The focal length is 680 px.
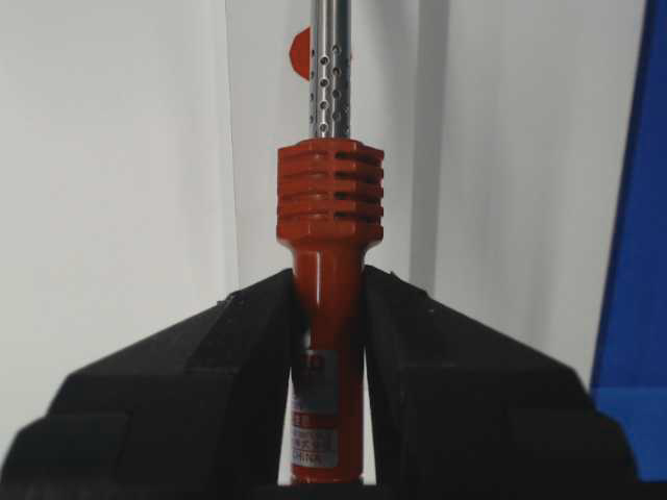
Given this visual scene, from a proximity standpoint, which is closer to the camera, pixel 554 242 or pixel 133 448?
pixel 133 448

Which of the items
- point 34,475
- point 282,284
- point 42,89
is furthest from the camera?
point 42,89

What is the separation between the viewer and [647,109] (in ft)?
0.76

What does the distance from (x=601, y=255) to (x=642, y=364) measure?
0.170 feet

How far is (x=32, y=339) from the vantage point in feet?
0.79

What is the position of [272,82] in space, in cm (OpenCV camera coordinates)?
(-1.7, -5.4, 20.7)

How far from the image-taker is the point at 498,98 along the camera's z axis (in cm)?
22.3

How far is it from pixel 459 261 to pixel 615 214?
0.06 metres

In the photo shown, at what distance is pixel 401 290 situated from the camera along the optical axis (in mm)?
128

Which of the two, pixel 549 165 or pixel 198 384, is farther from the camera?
pixel 549 165

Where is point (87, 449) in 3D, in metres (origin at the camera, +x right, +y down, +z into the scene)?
(-0.025, 0.019, 0.069)

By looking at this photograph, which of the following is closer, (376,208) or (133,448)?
(133,448)

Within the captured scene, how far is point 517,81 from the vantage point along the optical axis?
0.729ft

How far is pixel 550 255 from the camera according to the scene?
9.49 inches

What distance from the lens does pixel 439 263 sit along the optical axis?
0.24 meters

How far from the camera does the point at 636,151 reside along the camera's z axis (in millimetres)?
235

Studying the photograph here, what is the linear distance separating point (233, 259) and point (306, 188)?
0.10 meters

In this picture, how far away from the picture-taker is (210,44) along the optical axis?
21.4cm

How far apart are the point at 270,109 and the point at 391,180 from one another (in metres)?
0.05

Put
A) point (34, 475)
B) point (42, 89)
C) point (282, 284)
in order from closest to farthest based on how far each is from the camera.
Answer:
point (34, 475) → point (282, 284) → point (42, 89)

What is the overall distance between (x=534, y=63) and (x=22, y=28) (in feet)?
0.53

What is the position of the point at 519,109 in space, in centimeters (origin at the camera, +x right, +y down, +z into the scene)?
(6.3, -5.0, 22.5)

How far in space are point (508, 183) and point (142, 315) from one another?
5.36 inches
